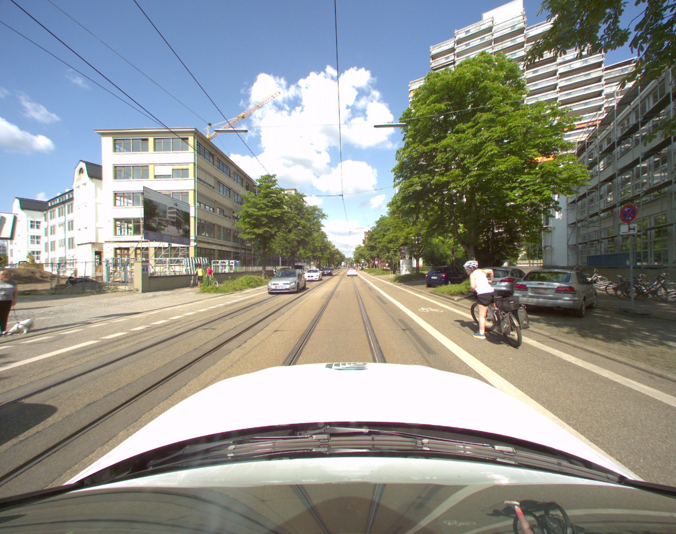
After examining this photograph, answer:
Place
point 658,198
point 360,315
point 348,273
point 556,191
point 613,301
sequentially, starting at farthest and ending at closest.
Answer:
point 348,273 → point 658,198 → point 556,191 → point 613,301 → point 360,315

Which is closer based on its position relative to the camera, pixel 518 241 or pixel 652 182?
pixel 652 182

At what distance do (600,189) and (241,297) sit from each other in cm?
2885

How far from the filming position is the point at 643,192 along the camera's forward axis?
13.4 meters

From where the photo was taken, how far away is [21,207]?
67.5 meters

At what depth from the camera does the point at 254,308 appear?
9.74 metres

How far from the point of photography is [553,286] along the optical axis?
24.3ft

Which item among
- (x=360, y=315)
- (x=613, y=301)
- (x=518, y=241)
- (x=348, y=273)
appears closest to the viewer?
(x=360, y=315)

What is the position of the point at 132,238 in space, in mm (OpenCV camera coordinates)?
(-29204, -3964, 37109)

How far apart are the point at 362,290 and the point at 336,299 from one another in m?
5.00

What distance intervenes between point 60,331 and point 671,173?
77.5 ft

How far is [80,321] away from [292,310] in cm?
653

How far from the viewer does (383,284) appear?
21.6m

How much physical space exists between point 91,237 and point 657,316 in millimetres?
64170

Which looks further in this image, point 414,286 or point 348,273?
point 348,273

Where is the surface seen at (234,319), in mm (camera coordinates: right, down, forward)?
(-3082, 1549, 7720)

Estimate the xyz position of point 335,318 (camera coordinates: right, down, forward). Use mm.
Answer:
(-60, 1488, 7531)

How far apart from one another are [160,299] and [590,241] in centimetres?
3022

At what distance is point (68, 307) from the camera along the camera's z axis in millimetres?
10743

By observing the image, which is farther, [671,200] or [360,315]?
[671,200]

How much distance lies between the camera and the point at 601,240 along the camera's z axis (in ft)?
58.9

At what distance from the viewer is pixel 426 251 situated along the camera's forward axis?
34.9m

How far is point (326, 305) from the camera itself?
10.2 m
